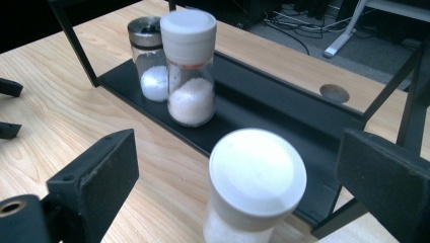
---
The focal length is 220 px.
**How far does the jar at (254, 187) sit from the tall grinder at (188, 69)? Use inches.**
5.9

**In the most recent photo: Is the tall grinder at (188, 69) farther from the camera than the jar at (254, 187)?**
yes

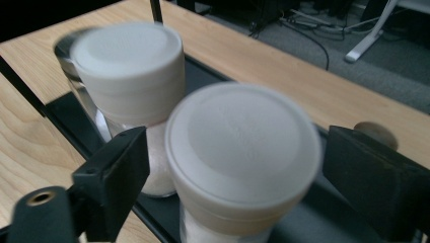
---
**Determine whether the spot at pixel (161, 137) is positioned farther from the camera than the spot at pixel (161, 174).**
no

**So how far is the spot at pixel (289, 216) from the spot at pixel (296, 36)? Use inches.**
71.7

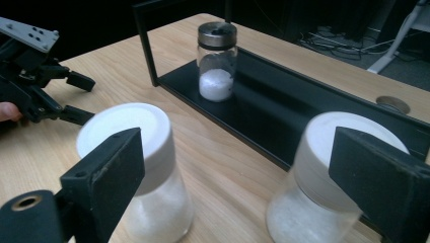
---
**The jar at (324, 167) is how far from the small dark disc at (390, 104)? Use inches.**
13.8

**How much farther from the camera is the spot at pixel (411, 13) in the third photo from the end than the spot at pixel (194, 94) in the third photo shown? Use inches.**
44.1

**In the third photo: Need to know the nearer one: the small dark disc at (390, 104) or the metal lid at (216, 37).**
metal lid

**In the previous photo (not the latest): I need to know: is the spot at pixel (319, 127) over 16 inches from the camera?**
no

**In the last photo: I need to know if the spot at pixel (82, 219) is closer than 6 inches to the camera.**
yes

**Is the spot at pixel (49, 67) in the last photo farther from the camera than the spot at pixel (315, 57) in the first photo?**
no

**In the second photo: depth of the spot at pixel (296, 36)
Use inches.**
68.5

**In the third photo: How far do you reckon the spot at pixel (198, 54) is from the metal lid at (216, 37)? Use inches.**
1.6

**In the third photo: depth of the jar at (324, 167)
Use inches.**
3.8

